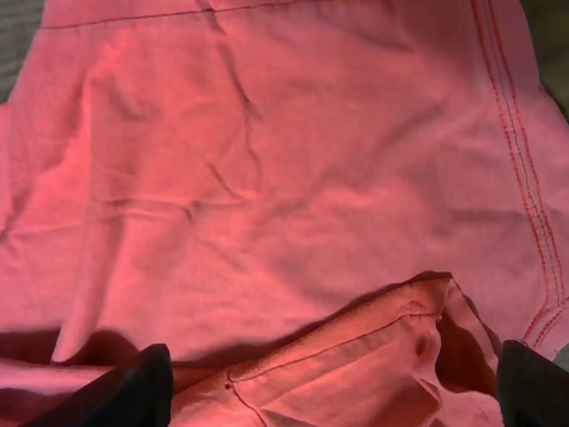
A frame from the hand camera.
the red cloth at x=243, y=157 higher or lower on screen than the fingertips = higher
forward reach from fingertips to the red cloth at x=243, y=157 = 13.1 cm
